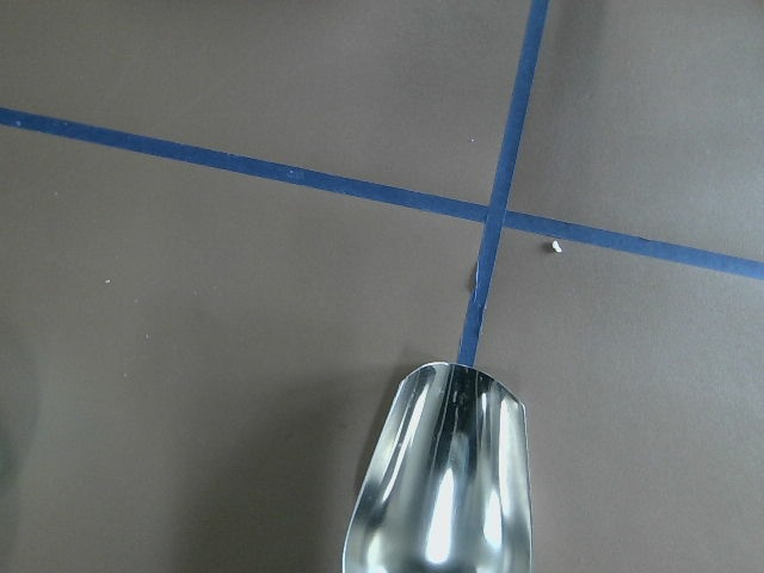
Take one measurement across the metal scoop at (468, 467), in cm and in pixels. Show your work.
Physical size ≈ 8.7 cm
Endpoints: (369, 467), (527, 467)
Size in pixels = 527 - 369 = 158 px
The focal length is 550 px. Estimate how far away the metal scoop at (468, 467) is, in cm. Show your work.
Distance = focal length * physical size / size in pixels = 550 * 8.7 / 158 = 30.3 cm
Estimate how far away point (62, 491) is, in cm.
32.1
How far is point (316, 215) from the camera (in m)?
0.32
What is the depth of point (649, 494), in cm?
31.9
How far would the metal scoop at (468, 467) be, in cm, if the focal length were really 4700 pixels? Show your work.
Distance = focal length * physical size / size in pixels = 4700 * 8.7 / 158 = 258.8 cm
